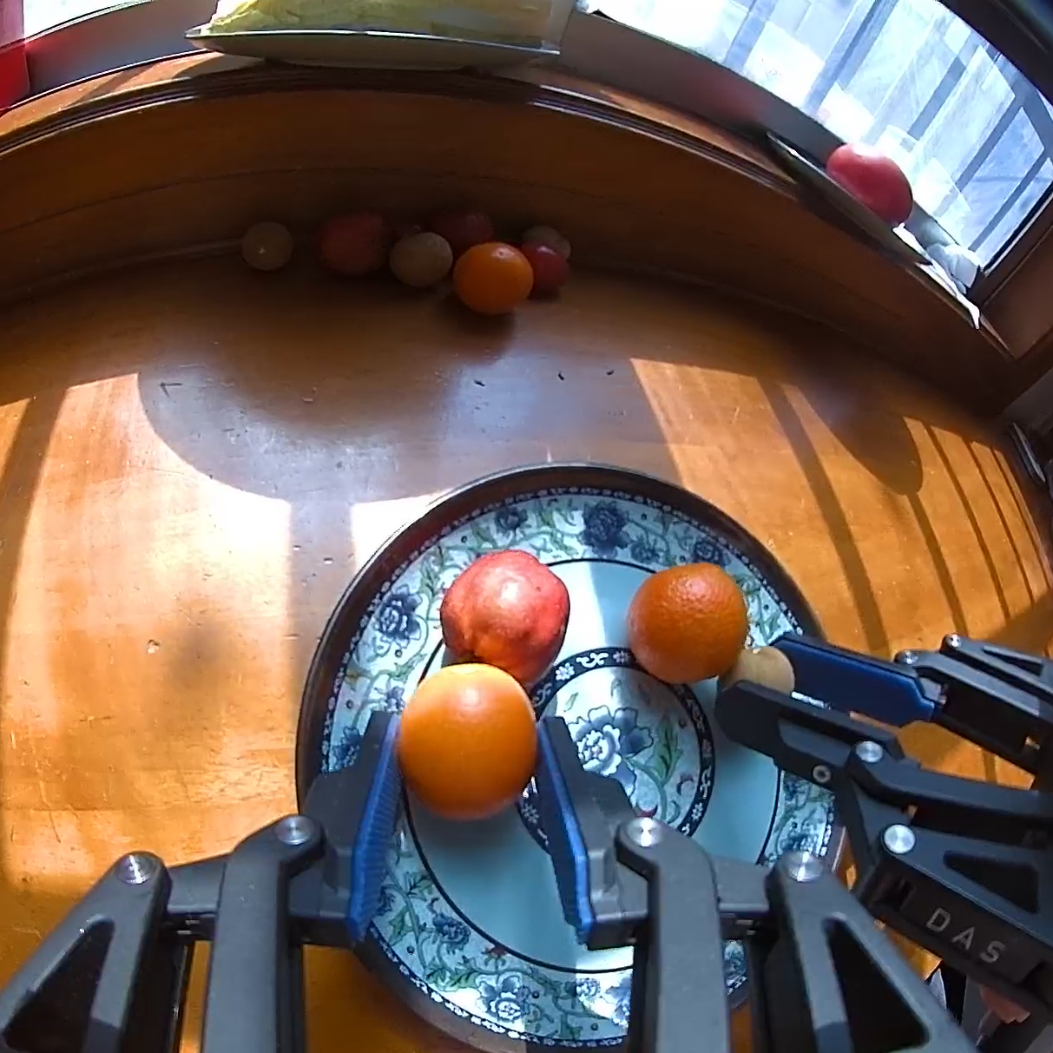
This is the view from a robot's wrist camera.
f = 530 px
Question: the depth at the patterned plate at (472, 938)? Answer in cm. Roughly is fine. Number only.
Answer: 11

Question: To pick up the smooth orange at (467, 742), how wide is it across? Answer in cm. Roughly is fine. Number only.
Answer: 3

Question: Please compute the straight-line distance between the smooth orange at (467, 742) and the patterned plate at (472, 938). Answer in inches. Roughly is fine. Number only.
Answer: 2

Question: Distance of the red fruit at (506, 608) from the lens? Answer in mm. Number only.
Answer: 122

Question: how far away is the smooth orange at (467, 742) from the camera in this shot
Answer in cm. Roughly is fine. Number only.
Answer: 11

